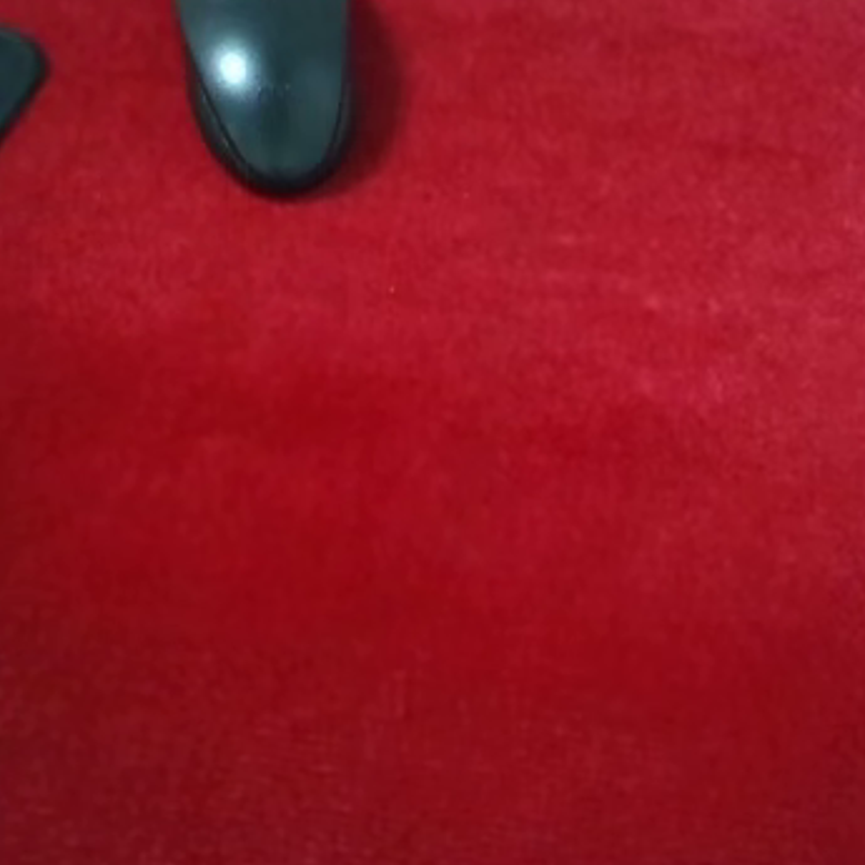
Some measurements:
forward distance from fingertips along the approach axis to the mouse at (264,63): 14.4in
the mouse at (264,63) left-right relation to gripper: Left
